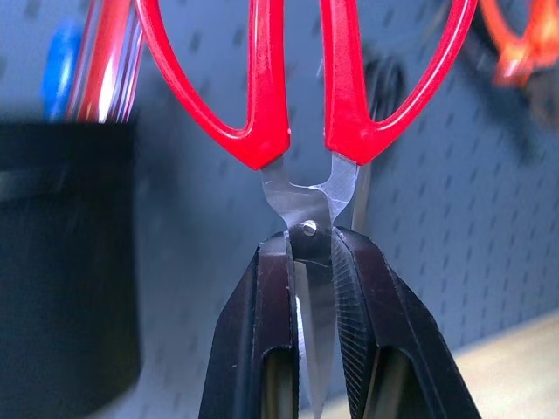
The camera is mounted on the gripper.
What's the distance to the surface at (356, 309) from the camera position? Use inches. Round it. Return JSON.
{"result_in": 3}
depth from camera for the surface at (493, 219)
Use inches. Round it. Return JSON.
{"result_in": 12}
camera to the surface at (348, 371) distance pls
Use inches. Round it. Return JSON.
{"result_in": 3}
